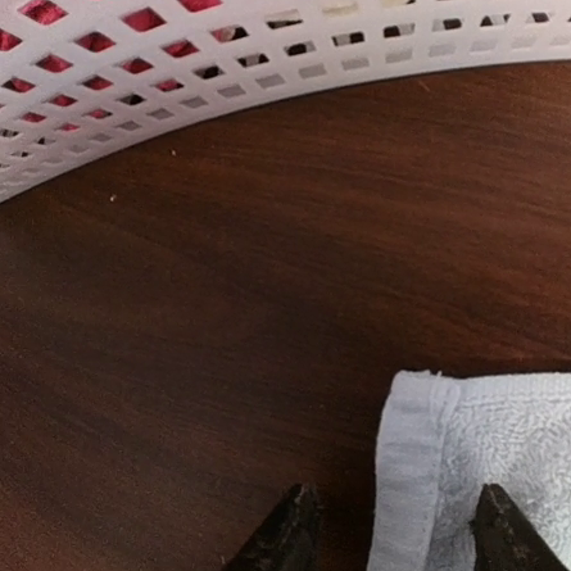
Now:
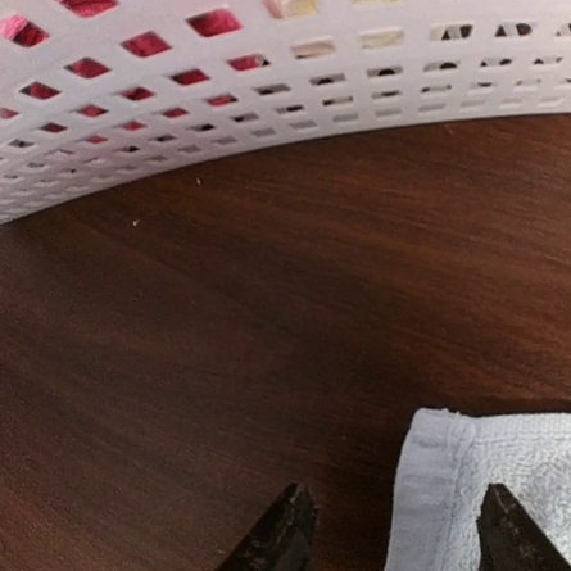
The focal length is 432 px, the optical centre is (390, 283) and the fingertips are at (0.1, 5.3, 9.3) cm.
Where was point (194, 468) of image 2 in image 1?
[171, 446]
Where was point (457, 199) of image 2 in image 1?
[434, 153]
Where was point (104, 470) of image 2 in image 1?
[83, 452]
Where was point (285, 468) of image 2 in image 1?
[262, 442]
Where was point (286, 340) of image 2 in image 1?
[260, 305]
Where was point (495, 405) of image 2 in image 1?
[483, 365]
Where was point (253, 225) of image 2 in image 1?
[227, 190]
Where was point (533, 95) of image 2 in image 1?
[505, 47]
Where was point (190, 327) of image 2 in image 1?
[165, 298]
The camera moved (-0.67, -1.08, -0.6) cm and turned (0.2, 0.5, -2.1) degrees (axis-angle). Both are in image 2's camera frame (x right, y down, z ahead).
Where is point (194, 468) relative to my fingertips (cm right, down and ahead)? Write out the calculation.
In image 1: (171, 446)
Lens distortion: too large to triangulate
Estimated depth ≈ 11.0 cm
Right of the camera ≈ -5.8 cm
Down from the camera ≈ 5.4 cm
From the fingertips = (right, down, depth) − fingertips = (-5.8, 5.4, 11.0) − (0.1, 5.3, 9.3) = (-5.9, 0.1, 1.7) cm
Between the fingers? no
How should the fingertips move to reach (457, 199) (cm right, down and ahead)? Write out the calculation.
In image 1: (434, 153)
Lens distortion: small
Without the rotation = (434, 153) rotated by (-0.2, -0.5, 2.1) degrees = (435, 156)
Shift in y = 156 − 199 = -43 px
Pixels from centre = 156 − 283 = -127 px
Depth = (focal length × move down − pixels from centre × move ahead) ÷ shift = (432 × (-1.08) − (-127) × (-0.6)) ÷ (-43) = (-466.56 − 76.2) ÷ (-43) = -542.76 ÷ (-43) = 12.6 cm
Right of the camera = (x − centre x) × depth ÷ focal length = (457 − 390) × 12.6 ÷ 432 = 2.0 cm
Down from the camera = (y − centre y) × depth ÷ focal length = (199 − 283) × 12.6 ÷ 432 = -2.4 cm
From the fingertips = (right, down, depth) − fingertips = (2.0, -2.4, 12.6) − (0.1, 5.3, 9.3) = (1.9, -7.7, 3.3) cm
Between the fingers? no
